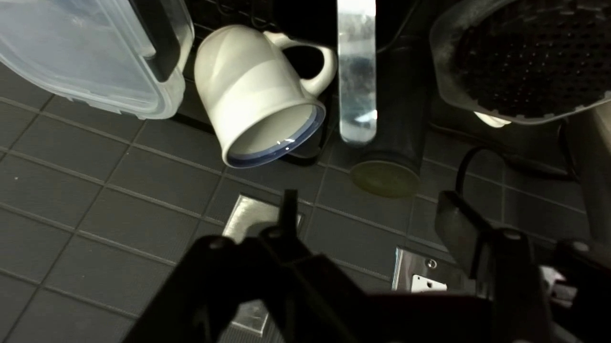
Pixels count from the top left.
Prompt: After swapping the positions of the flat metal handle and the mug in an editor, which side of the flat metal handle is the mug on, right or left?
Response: Right.

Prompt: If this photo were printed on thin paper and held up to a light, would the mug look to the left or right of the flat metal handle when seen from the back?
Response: Right.

